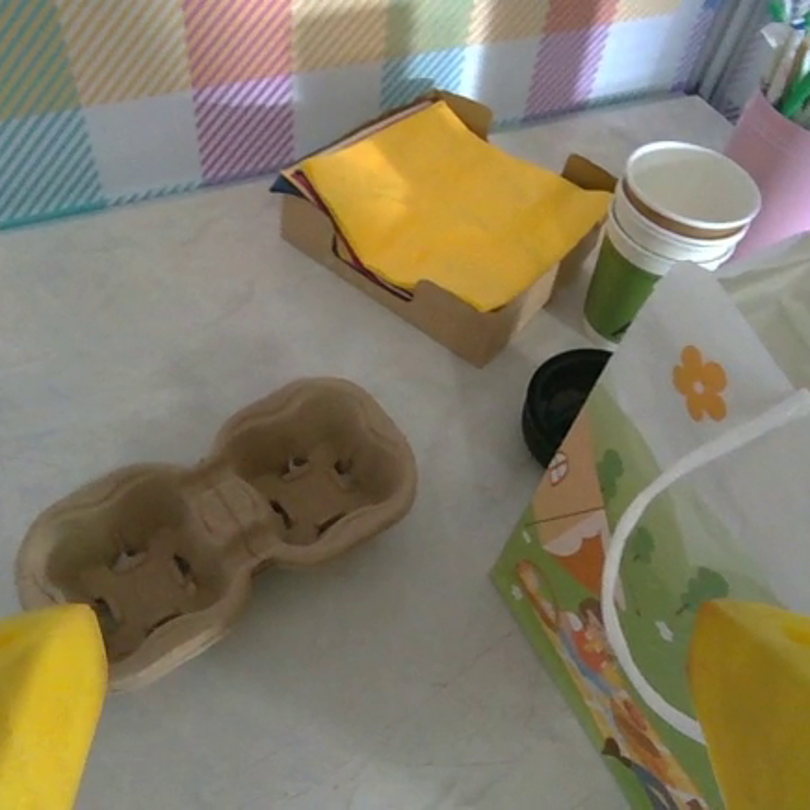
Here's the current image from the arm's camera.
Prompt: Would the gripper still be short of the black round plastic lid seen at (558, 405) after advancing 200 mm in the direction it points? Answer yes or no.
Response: Yes.

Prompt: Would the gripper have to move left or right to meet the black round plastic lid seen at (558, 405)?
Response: The answer is right.

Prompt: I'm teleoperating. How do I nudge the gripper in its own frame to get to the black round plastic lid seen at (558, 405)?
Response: Shift 112 mm right, 162 mm down and 354 mm forward.

